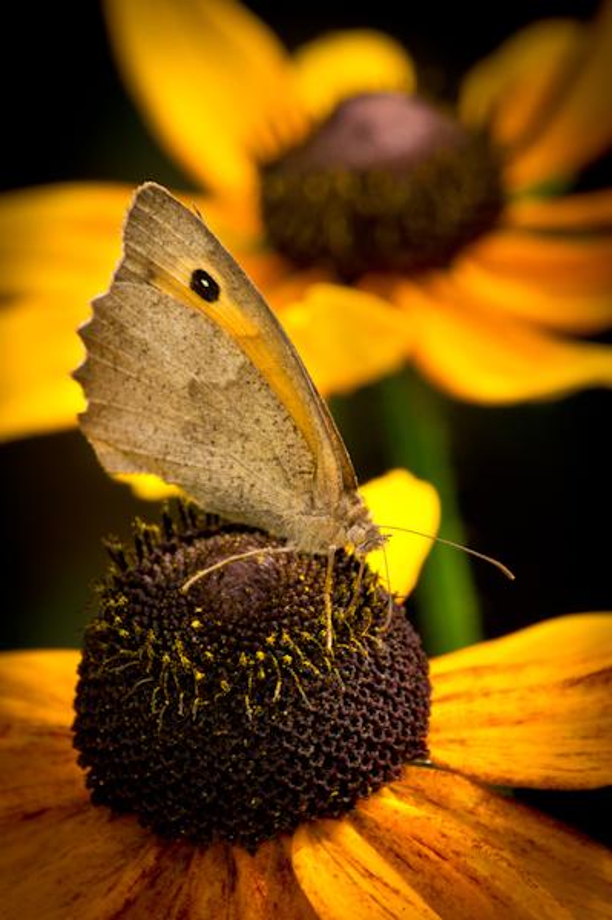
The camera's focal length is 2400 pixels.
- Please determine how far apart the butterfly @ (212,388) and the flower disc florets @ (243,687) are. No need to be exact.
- 21 mm
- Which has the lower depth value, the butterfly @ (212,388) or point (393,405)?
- The butterfly @ (212,388)
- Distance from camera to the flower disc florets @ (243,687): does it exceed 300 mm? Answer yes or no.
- No
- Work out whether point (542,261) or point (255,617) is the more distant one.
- Point (542,261)
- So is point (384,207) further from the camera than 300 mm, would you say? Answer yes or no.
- No
